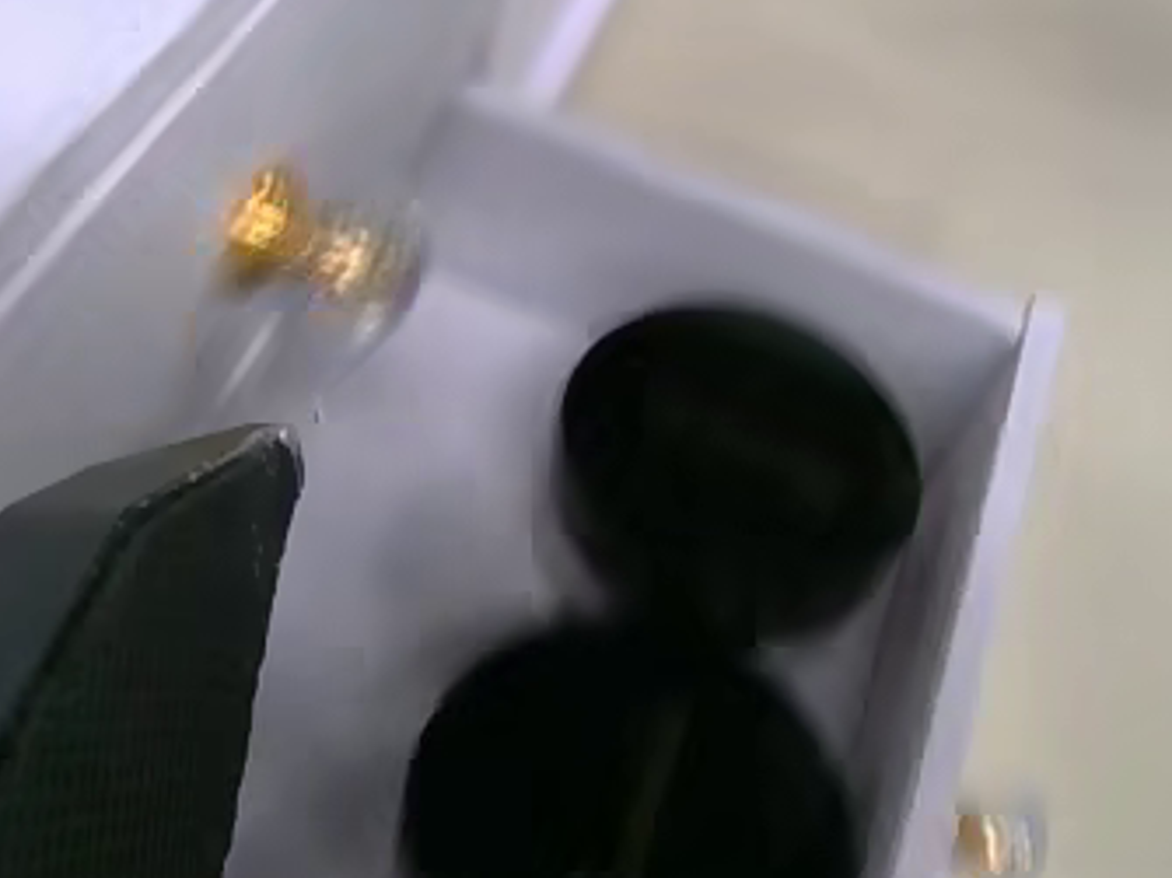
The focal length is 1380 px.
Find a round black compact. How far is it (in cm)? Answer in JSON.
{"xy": [739, 480], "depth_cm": 19.3}
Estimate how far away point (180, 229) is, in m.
0.126
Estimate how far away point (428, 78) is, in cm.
18.4
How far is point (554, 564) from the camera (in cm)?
21.4
